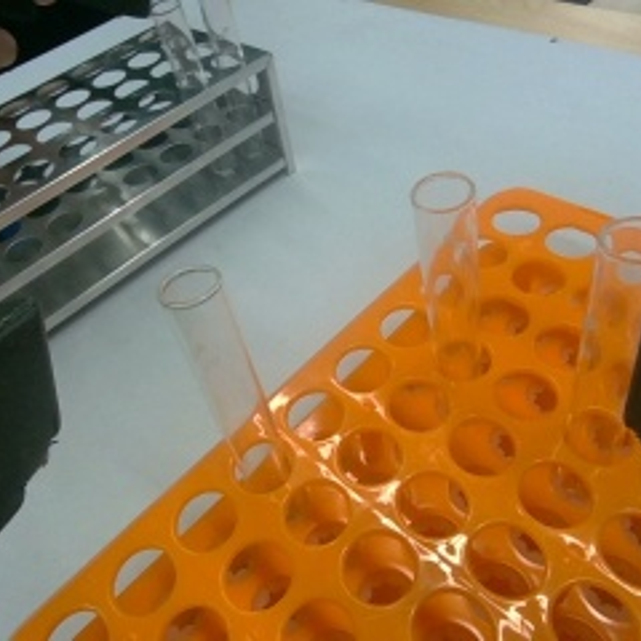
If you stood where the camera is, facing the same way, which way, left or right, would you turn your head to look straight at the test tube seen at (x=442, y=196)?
right
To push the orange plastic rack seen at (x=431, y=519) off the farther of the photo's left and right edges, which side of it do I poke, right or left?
right
